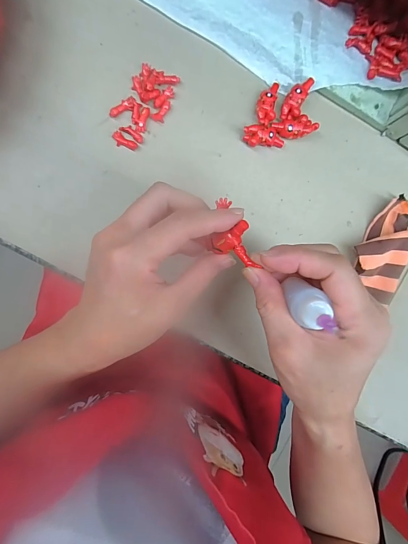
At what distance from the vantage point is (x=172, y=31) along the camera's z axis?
282 millimetres

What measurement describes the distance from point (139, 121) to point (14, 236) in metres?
0.16

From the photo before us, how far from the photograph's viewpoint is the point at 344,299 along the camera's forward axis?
0.17 m

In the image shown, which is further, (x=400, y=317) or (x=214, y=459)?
(x=400, y=317)

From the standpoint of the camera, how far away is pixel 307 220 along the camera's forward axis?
30.7cm

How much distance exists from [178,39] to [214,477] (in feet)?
1.21

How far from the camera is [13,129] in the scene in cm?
27.0

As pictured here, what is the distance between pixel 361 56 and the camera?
280 millimetres

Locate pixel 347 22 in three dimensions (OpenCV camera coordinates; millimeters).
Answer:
(131, -227, 278)

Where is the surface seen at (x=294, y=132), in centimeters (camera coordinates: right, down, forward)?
(8.5, -13.1, 28.9)

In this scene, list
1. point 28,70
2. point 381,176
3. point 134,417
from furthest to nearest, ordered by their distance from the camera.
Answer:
point 381,176 → point 28,70 → point 134,417

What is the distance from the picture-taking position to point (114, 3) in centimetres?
27.3

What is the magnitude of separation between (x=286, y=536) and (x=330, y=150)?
32.4 cm

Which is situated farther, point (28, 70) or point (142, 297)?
point (28, 70)

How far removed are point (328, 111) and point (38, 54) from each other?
0.27 m

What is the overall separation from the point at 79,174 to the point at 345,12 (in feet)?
0.94

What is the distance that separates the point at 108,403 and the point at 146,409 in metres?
0.03

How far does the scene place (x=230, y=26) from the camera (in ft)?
0.91

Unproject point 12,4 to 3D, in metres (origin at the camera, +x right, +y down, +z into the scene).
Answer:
(-0.164, -0.229, 0.262)

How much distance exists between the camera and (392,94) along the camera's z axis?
0.29 m

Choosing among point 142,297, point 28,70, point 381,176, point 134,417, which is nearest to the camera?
point 142,297

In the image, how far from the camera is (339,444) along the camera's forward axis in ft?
0.69
